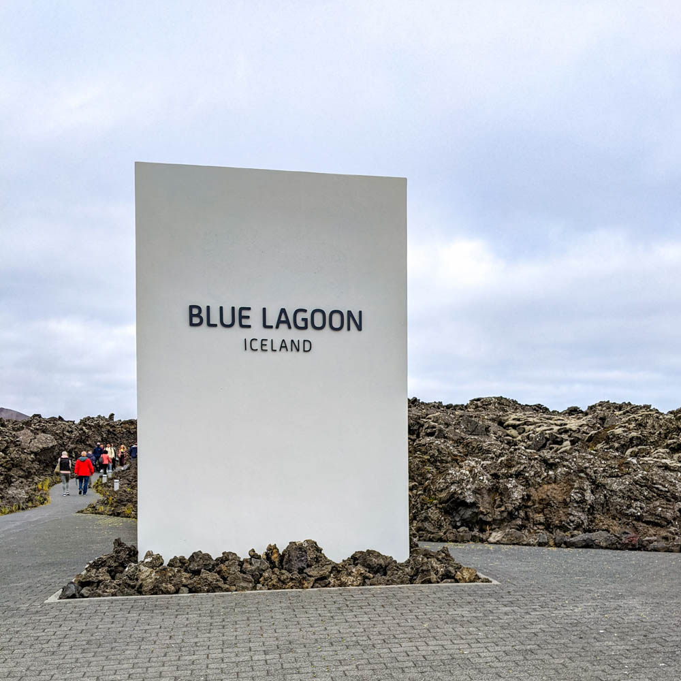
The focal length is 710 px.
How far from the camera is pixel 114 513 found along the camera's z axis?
61.4 ft

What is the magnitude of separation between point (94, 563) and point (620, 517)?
398 inches

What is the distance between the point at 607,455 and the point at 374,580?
10425 mm

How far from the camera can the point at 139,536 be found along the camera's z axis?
9.30 metres

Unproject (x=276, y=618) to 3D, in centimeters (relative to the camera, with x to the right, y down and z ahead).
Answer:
(-67, 290, 741)

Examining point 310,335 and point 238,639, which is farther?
point 310,335

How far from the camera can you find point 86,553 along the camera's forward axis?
11977 mm

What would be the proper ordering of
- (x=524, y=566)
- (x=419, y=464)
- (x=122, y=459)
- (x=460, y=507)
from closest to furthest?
1. (x=524, y=566)
2. (x=460, y=507)
3. (x=419, y=464)
4. (x=122, y=459)

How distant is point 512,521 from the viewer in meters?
14.3

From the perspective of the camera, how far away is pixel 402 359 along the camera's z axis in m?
10.1

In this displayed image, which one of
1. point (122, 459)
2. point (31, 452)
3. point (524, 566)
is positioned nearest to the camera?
point (524, 566)

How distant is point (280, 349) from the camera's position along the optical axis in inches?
382

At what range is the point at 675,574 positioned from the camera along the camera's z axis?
10312 mm

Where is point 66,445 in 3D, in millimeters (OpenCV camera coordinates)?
(-14283, 5483, 36906)

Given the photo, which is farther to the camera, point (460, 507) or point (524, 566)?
point (460, 507)

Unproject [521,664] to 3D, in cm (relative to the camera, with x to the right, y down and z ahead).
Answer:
(154, 275, 602)

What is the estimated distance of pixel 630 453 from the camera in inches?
735

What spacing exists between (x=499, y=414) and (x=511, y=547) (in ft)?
53.4

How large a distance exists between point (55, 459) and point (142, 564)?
27218 millimetres

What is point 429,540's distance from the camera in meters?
13.6

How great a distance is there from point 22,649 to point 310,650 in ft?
8.60

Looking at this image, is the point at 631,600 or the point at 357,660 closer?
the point at 357,660

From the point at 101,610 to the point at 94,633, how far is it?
0.90 meters
